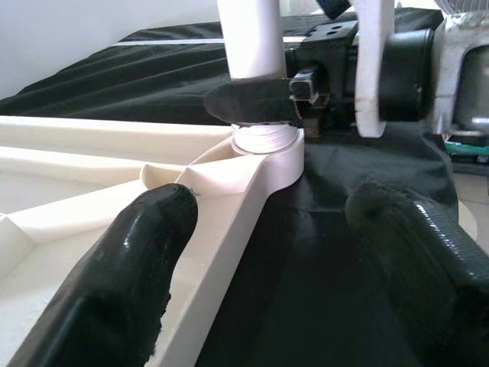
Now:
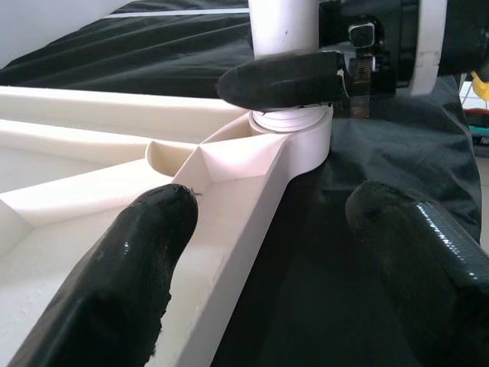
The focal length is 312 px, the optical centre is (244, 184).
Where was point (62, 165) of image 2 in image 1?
[66, 186]
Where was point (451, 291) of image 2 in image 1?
on the gripper
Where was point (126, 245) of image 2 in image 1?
on the gripper
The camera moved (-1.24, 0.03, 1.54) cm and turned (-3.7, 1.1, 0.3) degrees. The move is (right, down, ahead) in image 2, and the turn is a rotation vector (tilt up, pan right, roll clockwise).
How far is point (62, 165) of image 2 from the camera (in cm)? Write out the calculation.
In image 1: (66, 186)
Lens distortion: small
Corrected for the turn = (66, 186) rotated by (3.7, -1.1, -0.3) degrees = (58, 167)
Shift in x = 58 - 62 = -4 px, too small to triangulate
Estimated depth: about 24.6 cm
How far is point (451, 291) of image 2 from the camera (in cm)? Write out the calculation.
In image 1: it moves with the camera, so can't triangulate
Estimated depth: about 5.8 cm
